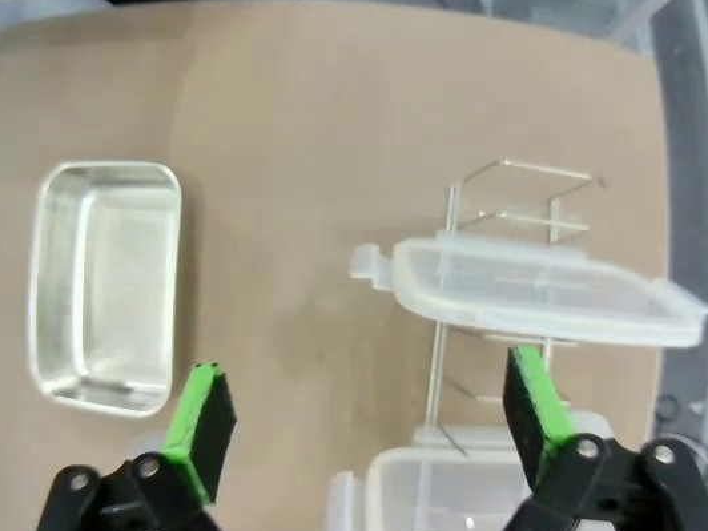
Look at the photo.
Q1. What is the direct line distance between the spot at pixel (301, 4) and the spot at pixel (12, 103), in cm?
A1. About 31.1cm.

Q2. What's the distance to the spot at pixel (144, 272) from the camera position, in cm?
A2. About 38.3cm.

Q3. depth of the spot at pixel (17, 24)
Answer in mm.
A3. About 395mm.

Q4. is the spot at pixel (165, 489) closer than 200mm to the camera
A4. Yes.

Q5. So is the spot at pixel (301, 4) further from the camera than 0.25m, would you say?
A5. Yes.

